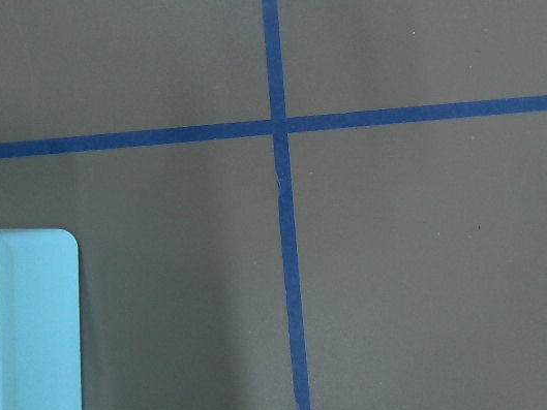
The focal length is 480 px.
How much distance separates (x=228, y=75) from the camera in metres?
0.32

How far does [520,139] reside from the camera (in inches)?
12.37

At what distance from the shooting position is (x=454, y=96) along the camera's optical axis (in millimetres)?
314

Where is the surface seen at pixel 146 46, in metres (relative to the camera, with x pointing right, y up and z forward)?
(-0.085, 0.106, 0.320)

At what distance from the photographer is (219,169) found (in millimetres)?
322

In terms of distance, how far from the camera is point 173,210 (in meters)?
0.32

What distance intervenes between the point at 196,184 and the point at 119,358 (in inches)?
5.09

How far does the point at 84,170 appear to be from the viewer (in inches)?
12.80

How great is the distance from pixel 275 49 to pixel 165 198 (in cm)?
12.5

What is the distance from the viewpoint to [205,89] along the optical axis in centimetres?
32.0

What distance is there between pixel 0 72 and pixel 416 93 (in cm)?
28.0

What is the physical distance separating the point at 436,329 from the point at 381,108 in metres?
0.15

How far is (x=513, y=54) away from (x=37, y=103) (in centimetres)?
32.2

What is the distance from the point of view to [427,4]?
0.31 m

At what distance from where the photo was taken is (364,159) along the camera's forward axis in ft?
1.04

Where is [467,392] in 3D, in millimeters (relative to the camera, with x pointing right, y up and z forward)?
(132, -128, 323)

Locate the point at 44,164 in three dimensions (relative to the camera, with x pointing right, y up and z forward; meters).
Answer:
(-0.154, 0.027, 0.326)

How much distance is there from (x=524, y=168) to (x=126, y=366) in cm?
30.0
